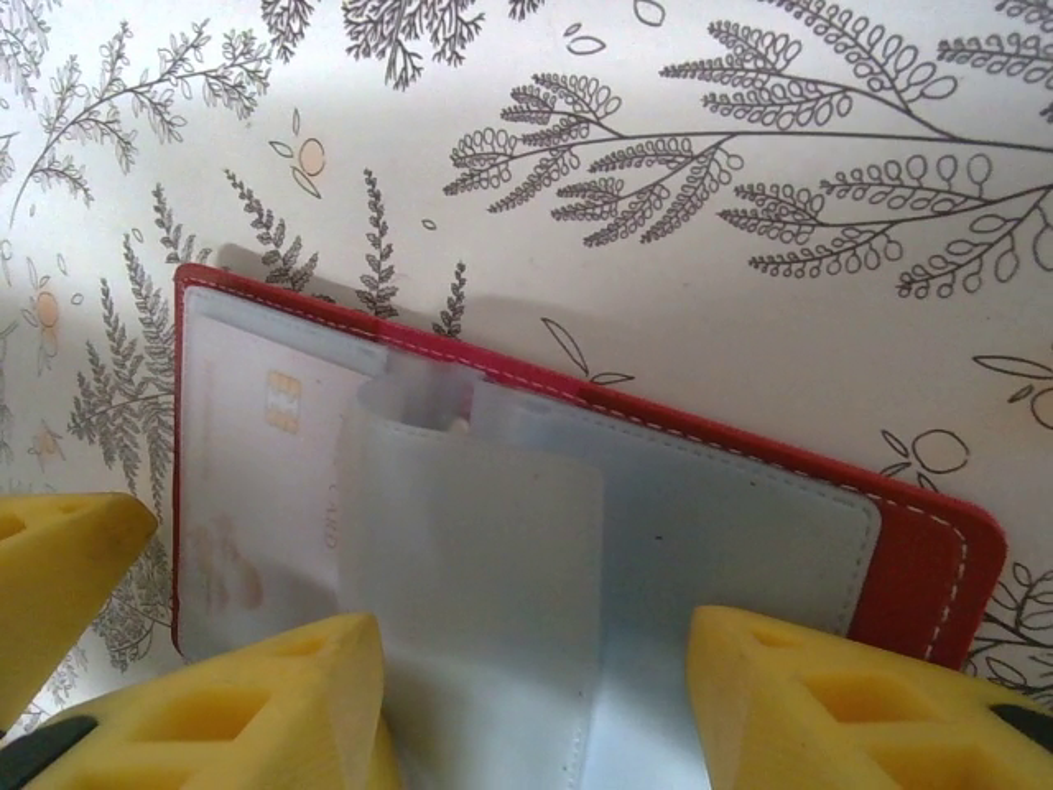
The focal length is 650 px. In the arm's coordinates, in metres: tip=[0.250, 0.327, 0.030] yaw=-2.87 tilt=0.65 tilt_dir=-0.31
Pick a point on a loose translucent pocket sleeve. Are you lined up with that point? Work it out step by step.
Loose translucent pocket sleeve: at (477, 560)
Where the gripper would land if lowered vertically: (582, 606)
Error right in the image ≈ -0.017 m
Error up in the image ≈ 0.006 m
Image right, in the arm's axes = (cos(yaw), sin(yaw)) = (cos(-2.87), sin(-2.87)) = (-0.963, -0.268)
Image up, in the arm's axes = (-sin(yaw), cos(yaw)) = (0.268, -0.963)
Move = error right · image right + error up · image up = -0.017 · (-0.963, -0.268) + 0.006 · (0.268, -0.963) = (0.018, -0.001) m
Goal = tip + move = (0.250, 0.327) + (0.018, -0.001) = (0.268, 0.326) m
Length of the move = √(0.018² + (-0.001)²) = 0.018 m
Lined up (within 0.02 m)? 0.018 < 0.02, so yes
